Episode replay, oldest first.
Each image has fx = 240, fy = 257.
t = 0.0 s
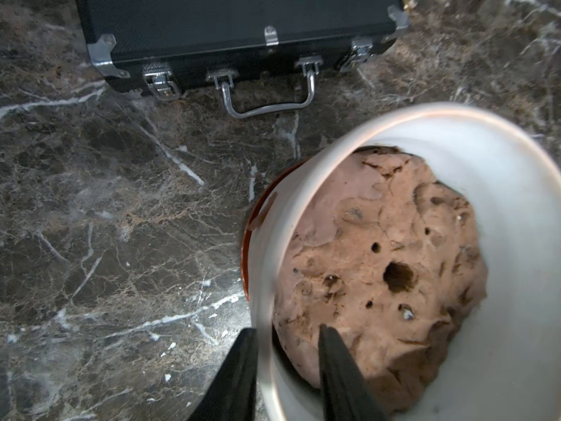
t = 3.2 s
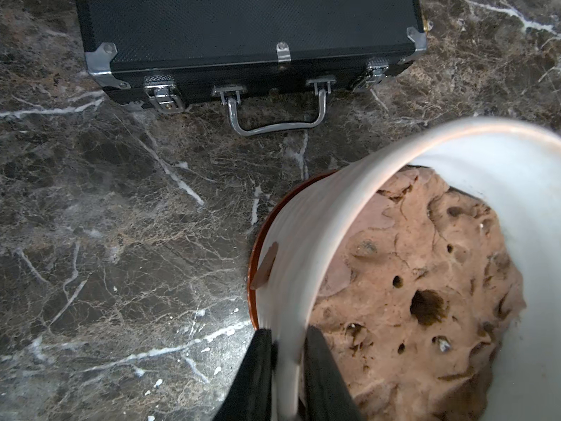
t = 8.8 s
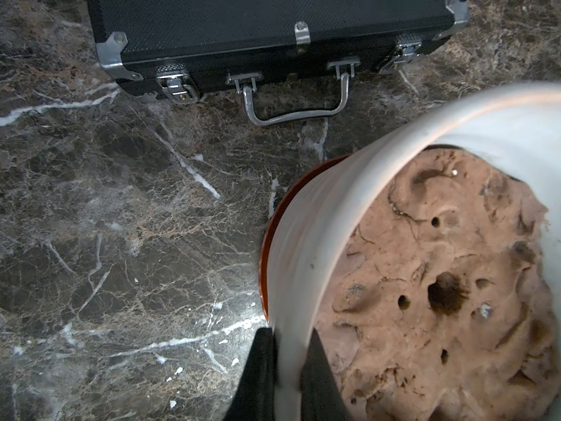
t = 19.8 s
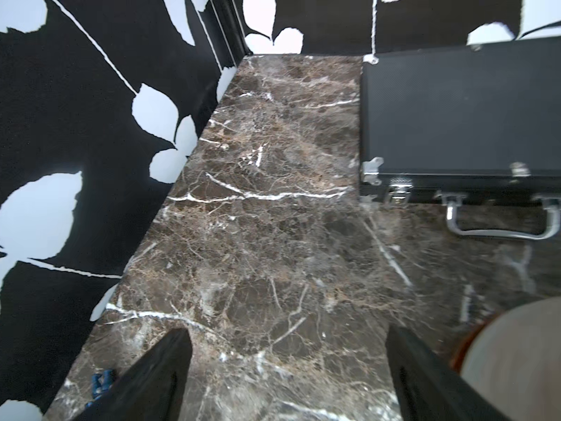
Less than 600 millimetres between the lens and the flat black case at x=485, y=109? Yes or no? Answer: Yes.
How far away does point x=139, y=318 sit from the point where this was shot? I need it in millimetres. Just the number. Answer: 312
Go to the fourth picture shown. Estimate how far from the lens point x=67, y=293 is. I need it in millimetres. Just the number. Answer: 324
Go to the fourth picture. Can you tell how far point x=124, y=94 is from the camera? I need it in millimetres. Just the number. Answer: 338
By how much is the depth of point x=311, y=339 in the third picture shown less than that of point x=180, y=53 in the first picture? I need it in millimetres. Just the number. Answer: 119
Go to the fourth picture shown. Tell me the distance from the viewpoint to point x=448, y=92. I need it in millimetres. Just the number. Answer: 283
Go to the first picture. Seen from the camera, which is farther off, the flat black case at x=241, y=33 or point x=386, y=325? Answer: flat black case at x=241, y=33
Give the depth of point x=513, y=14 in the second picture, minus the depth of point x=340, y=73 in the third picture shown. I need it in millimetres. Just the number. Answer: 99
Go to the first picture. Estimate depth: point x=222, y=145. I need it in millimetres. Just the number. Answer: 268
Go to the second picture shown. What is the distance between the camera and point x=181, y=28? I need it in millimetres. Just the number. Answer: 187
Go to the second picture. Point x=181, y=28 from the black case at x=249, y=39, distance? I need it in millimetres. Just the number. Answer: 54
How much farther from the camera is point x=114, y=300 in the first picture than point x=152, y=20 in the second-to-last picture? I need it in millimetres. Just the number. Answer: 80
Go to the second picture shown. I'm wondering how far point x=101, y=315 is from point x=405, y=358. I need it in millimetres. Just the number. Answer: 256
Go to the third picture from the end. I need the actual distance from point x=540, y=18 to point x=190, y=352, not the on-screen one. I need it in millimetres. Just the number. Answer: 627
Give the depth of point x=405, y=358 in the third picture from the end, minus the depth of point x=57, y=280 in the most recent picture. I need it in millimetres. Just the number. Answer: -180
